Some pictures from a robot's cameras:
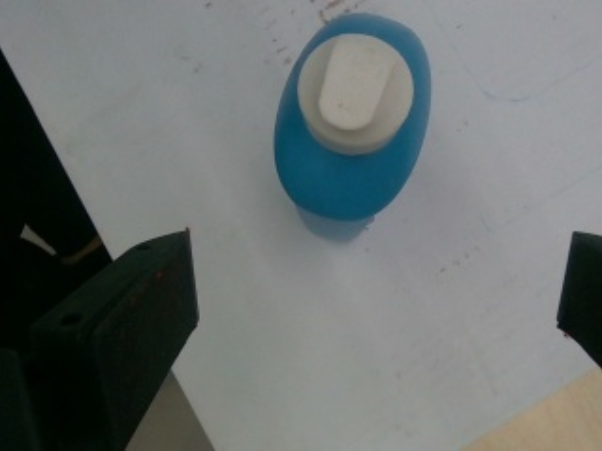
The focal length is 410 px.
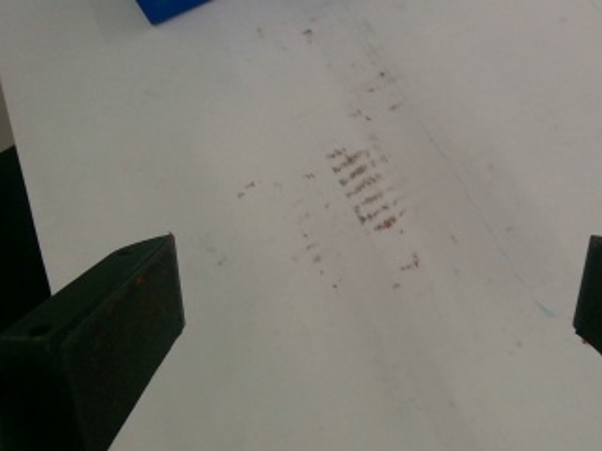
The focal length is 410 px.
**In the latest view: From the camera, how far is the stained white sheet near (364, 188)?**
About 29.7 cm.

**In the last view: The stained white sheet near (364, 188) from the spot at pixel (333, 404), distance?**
My estimate is 14.8 cm.

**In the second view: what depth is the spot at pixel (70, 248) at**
Around 31.9 cm.

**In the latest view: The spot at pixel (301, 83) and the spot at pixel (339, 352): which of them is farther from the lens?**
The spot at pixel (301, 83) is further.

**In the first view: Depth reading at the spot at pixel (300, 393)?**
Somewhere near 29.6 cm.

